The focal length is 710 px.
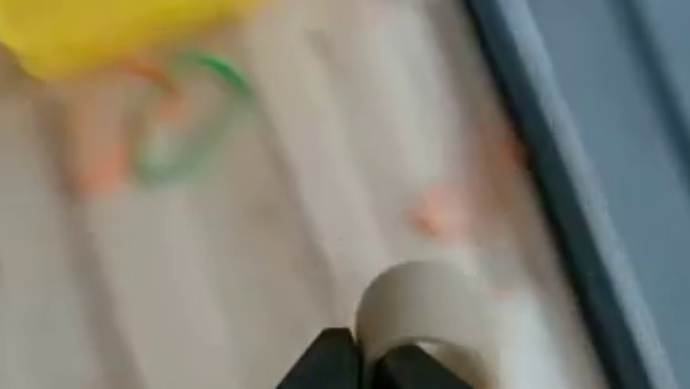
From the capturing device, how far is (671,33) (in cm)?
182.5

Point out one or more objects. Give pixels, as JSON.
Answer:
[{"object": "band", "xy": [422, 313]}]

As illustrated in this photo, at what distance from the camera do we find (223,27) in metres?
0.369

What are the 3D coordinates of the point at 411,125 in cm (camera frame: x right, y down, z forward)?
(3.5, -3.7, 39.1)

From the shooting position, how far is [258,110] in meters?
0.361

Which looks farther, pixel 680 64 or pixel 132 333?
pixel 680 64

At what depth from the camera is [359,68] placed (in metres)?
0.390

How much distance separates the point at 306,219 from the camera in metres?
0.351

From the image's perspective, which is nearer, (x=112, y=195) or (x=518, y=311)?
(x=112, y=195)

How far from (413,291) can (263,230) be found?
0.244 m

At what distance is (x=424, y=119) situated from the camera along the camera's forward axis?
0.395 meters

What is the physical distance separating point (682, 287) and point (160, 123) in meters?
1.505

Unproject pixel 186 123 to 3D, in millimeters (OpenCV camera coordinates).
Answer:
(-77, -34, 345)

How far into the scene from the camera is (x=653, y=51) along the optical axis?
178.4 cm

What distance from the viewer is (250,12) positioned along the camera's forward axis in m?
0.378

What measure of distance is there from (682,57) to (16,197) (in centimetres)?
181.9

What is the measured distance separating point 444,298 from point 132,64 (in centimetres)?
28.1

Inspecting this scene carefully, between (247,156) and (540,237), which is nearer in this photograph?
(247,156)
